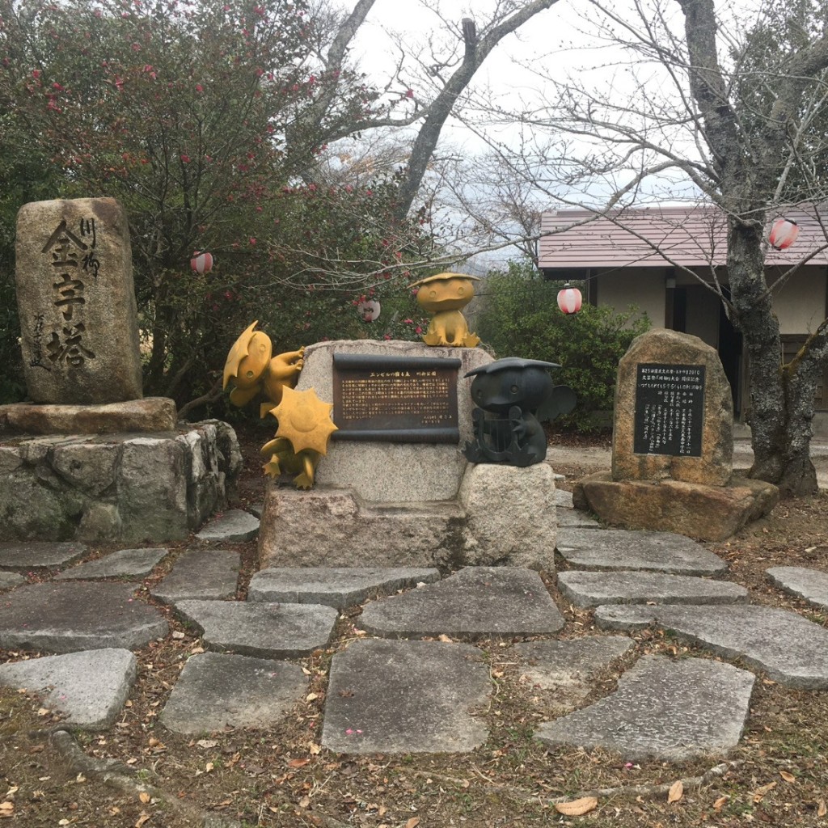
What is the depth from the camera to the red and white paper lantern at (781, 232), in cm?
727.0
